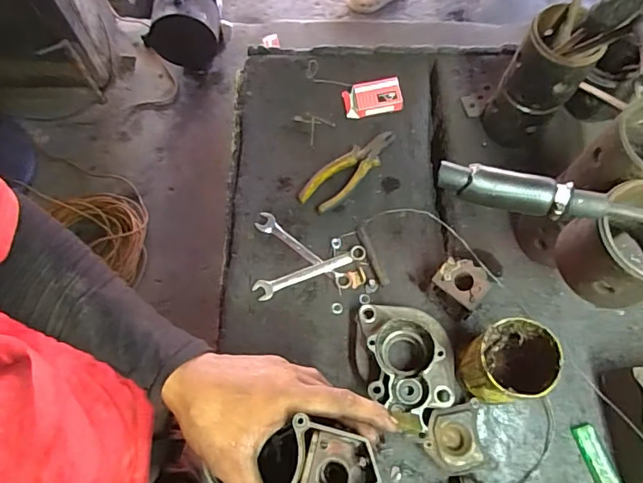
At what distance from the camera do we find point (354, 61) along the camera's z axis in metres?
0.722

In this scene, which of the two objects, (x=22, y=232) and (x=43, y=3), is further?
(x=43, y=3)

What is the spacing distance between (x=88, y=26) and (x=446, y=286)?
4.929ft

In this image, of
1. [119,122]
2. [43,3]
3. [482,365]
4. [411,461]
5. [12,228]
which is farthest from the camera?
[119,122]

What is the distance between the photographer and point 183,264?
1.531 metres

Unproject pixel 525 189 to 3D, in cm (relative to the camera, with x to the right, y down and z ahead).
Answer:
(15.8, -4.0, 37.9)

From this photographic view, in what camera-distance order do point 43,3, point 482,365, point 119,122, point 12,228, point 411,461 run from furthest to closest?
1. point 119,122
2. point 43,3
3. point 411,461
4. point 482,365
5. point 12,228

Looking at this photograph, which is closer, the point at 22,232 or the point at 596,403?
the point at 22,232

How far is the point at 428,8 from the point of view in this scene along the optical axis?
2.317 m

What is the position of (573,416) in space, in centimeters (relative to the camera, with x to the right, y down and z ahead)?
(28.1, 19.5, 54.5)

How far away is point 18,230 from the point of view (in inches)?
15.12

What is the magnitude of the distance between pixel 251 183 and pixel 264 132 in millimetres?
83

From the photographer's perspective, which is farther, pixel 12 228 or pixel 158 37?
pixel 158 37

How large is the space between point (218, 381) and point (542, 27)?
49.5 centimetres

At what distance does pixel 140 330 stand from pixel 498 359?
15.03 inches

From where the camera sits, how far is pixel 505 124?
2.194ft

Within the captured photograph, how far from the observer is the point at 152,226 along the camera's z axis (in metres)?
1.593

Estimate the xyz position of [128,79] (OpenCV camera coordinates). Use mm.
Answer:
(-693, -582, 1757)

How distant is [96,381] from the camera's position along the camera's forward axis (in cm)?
53.8

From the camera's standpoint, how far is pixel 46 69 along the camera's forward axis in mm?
1606

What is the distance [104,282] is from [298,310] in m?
0.256

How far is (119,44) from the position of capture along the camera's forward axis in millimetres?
1828

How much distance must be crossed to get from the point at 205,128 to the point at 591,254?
1451 millimetres
